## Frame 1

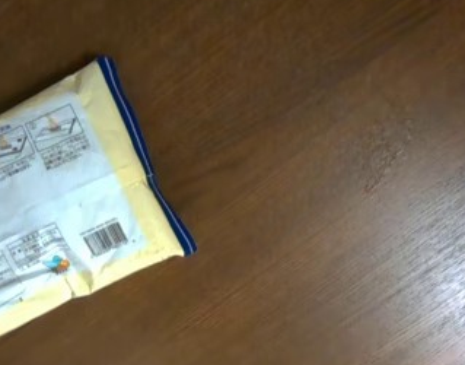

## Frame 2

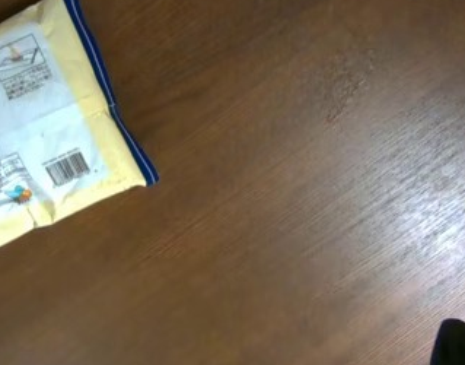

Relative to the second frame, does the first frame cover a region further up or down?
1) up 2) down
1
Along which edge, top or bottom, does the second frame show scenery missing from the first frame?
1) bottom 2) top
1
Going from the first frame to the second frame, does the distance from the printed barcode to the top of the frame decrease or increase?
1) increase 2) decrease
2
